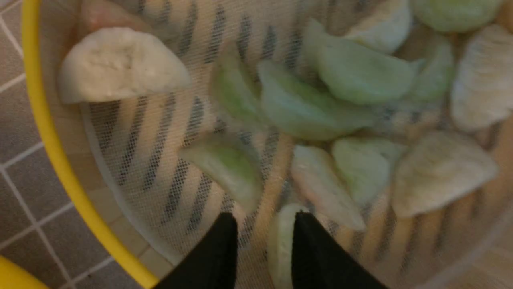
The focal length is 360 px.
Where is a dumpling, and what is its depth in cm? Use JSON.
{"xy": [481, 96], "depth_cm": 17.1}
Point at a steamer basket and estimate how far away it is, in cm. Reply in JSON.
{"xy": [136, 133], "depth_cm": 17.5}
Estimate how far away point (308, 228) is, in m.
0.101
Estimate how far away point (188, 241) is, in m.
0.176
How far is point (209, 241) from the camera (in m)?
0.095
